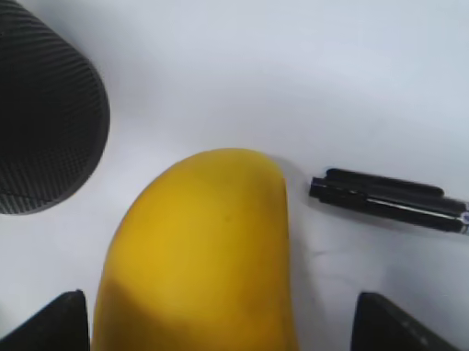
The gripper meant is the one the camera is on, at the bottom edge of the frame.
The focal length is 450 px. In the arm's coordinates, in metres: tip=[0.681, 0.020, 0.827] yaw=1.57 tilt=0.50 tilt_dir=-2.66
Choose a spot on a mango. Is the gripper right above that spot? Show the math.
Mango: pixel (199, 304)
Spot straight below the gripper: (218, 337)
Offset right in the picture ~ 0.001 m
Offset up in the picture ~ 0.011 m
Picture right, in the arm's axes = (cos(yaw), sin(yaw)) = (cos(1.57), sin(1.57)) = (0.001, 1.000)
Picture up, in the arm's axes = (-sin(yaw), cos(yaw)) = (-1.000, 0.001)
Move = offset right * picture right + offset up * picture up = 0.001 * (0.001, 1.000) + 0.011 * (-1.000, 0.001) = (-0.011, 0.001) m
Target = tip + move = (0.681, 0.020) + (-0.011, 0.001) = (0.670, 0.021) m
Length of the move = sqrt((-0.011)**2 + 0.001**2) = 0.011 m
Lined up (within 0.02 m)? 0.011 < 0.02, so yes
